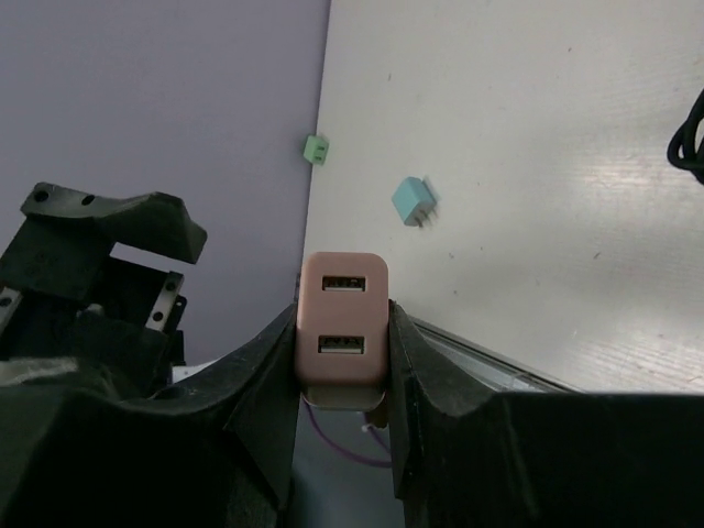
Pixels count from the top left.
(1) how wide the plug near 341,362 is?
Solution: It's about 2.5 centimeters across.
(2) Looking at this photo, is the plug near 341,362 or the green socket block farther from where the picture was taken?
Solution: Looks like the green socket block.
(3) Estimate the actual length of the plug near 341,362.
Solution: That's around 4.6 centimeters.
